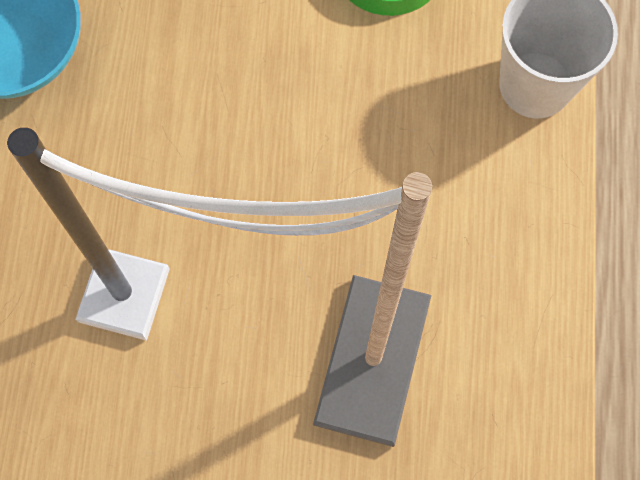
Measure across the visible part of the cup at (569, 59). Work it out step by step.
Actual size: about 7.7 cm
Edge pixels: (501, 59), (609, 59)
Size in the image = 609 - 501 = 108 px
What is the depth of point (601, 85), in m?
1.823
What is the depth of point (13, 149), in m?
0.542
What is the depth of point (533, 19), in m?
0.848
